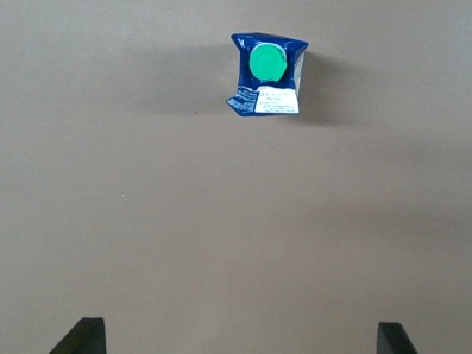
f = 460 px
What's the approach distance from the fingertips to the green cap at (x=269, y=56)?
24.2 cm
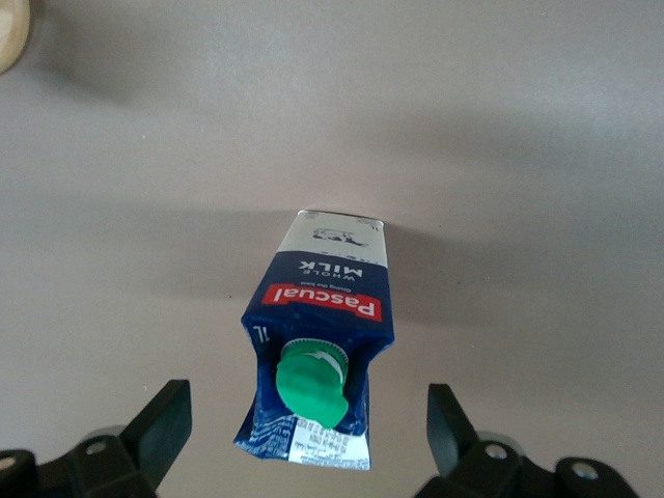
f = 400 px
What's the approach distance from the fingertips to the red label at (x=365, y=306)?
3.4 cm
